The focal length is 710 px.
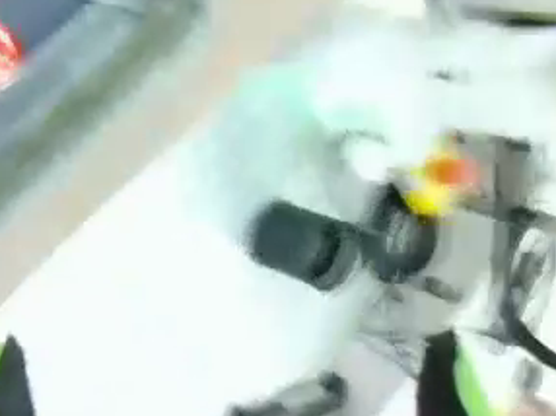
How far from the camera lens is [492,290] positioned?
1.03m

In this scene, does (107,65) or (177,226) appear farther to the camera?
(177,226)

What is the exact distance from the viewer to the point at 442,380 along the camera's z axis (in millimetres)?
129

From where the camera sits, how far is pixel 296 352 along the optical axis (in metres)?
0.91

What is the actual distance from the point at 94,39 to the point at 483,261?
0.78 meters

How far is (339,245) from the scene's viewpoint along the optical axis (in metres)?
0.77

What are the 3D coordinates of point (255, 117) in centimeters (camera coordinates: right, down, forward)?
(-2.3, -9.8, 75.9)

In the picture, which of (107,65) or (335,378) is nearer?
(107,65)

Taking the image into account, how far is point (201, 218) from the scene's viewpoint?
0.74 meters

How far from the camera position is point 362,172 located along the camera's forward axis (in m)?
0.85

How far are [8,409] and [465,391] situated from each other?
84 millimetres

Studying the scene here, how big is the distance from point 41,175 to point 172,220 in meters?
0.36

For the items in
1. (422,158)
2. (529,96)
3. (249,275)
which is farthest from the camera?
(422,158)

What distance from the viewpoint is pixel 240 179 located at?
2.510 ft

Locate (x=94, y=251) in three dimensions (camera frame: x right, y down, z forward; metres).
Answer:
(-0.175, 0.043, 0.657)

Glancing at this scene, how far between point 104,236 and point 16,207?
313mm

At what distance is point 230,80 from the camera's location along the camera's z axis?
52.9cm

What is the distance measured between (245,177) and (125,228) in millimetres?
157

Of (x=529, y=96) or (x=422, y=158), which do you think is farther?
(x=422, y=158)

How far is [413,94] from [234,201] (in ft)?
0.73

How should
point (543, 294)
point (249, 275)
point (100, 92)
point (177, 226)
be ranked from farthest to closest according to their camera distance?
point (543, 294) → point (249, 275) → point (177, 226) → point (100, 92)

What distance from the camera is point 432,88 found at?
70.4 cm

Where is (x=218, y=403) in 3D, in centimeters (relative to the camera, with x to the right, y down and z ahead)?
(-6.8, 23.7, 83.0)
